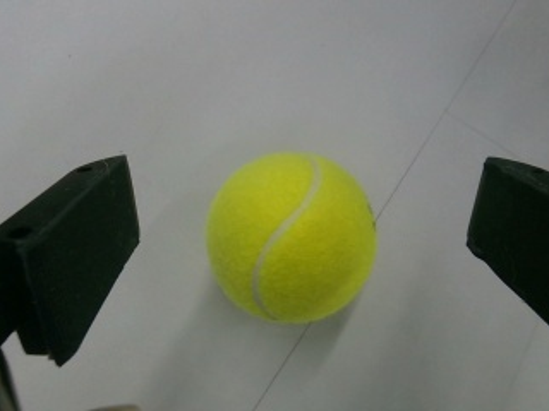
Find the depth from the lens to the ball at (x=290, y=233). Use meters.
Seen from the camera, the ball at (x=290, y=233) lies at a depth of 0.118m.
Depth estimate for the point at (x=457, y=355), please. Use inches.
In this image, the depth of the point at (x=457, y=355) is roughly 6.7in.
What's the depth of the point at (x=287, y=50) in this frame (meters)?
Relative to the camera, the point at (x=287, y=50) sits at a depth of 0.222m.
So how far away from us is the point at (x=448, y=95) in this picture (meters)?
In this image, the depth of the point at (x=448, y=95) is roughly 0.223m.
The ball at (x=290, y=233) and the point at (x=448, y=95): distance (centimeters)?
In the real scene, the ball at (x=290, y=233) and the point at (x=448, y=95) are separated by 16.4cm, point to point.
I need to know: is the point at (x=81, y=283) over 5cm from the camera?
yes
